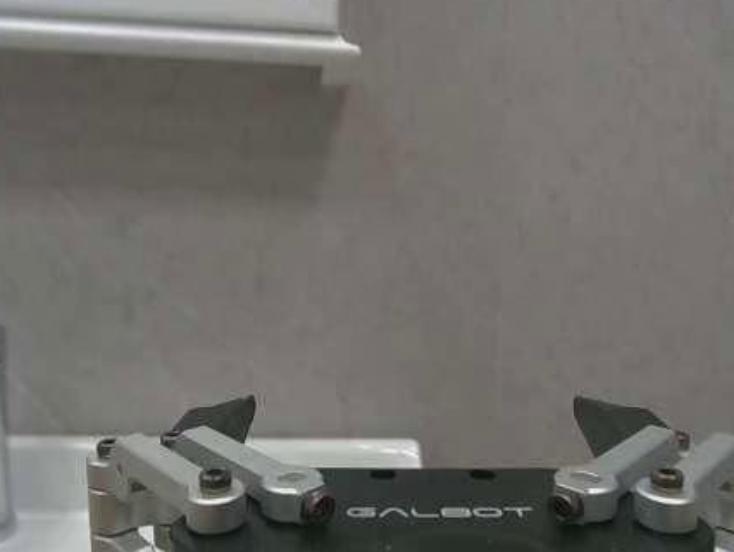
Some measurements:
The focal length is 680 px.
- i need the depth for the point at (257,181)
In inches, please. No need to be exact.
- 27 inches
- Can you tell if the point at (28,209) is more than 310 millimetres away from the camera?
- Yes
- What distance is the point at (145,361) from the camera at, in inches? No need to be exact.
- 27 inches
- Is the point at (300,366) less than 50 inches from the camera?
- Yes
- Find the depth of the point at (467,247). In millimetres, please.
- 712 millimetres
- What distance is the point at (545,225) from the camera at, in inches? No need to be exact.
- 28 inches
